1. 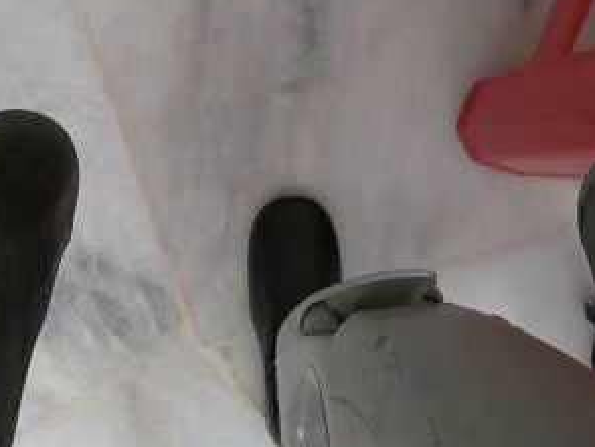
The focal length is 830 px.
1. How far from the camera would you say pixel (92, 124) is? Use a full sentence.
The camera is separated from pixel (92, 124) by 61.9 centimetres.
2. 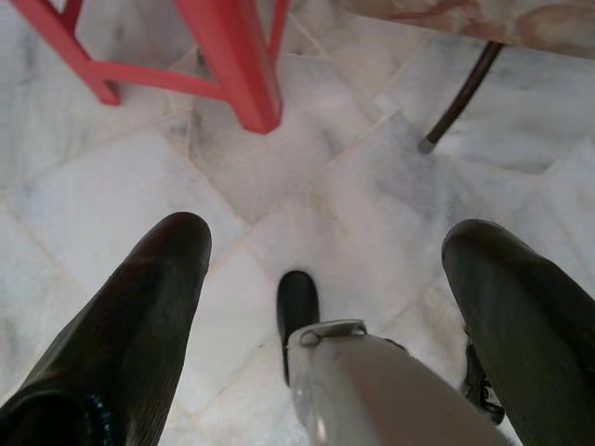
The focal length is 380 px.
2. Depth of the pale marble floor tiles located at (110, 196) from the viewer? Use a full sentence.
The camera depth at the pale marble floor tiles located at (110, 196) is 66.1 centimetres.
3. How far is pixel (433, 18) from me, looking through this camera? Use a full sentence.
The range from the camera to pixel (433, 18) is 39.5 centimetres.
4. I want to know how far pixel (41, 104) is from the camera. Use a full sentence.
Pixel (41, 104) sits 68.0 centimetres from the camera.
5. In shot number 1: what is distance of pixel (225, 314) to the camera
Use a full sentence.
Relative to the camera, pixel (225, 314) sits at a depth of 64.5 centimetres.
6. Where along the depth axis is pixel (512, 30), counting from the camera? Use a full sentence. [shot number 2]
The camera sees pixel (512, 30) at a depth of 38.3 centimetres.
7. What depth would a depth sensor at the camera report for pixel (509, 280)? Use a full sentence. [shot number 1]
From the look of it, pixel (509, 280) is 65.2 centimetres from the camera.
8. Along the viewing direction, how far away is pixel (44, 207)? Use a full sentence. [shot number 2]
From the lens, pixel (44, 207) is about 66.4 centimetres away.
